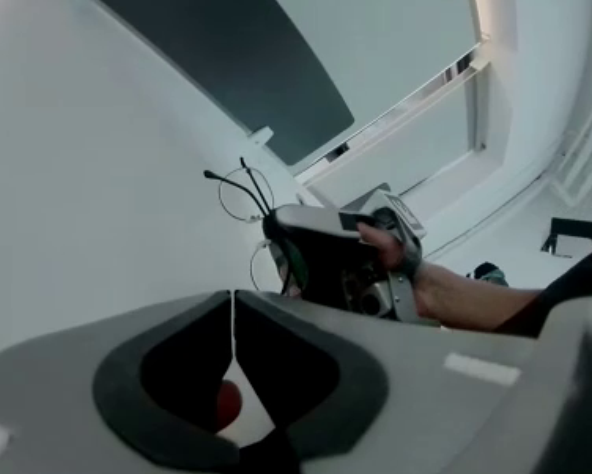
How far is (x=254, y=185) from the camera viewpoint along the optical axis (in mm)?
461

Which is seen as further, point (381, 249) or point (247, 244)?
point (247, 244)

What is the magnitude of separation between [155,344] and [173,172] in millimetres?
268

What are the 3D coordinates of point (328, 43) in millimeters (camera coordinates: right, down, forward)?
(136, -608, 615)

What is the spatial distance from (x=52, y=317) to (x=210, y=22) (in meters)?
0.510

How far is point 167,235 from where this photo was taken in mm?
225

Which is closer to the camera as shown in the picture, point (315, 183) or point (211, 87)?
point (211, 87)

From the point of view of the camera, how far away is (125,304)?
154 mm

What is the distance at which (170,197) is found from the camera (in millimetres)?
251

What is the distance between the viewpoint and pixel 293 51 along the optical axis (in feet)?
1.351

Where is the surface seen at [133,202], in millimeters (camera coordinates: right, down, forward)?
(-160, -29, 198)

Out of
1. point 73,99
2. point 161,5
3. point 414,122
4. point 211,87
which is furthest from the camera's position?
point 414,122

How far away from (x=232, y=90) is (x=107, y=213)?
0.427 m

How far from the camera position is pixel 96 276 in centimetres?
14.1

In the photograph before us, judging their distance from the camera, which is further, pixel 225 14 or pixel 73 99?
pixel 225 14

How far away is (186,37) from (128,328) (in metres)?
0.511

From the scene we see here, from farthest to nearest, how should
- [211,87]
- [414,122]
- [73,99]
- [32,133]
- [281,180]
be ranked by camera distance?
1. [414,122]
2. [281,180]
3. [211,87]
4. [73,99]
5. [32,133]

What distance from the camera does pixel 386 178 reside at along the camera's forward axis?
143.3 centimetres

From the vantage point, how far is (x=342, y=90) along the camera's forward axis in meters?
0.785

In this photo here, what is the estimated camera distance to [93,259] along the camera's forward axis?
0.142m

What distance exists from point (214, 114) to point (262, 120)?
0.444 ft

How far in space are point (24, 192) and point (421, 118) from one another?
1.419 metres

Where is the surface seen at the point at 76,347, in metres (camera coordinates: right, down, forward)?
(-0.061, 0.037, 0.051)
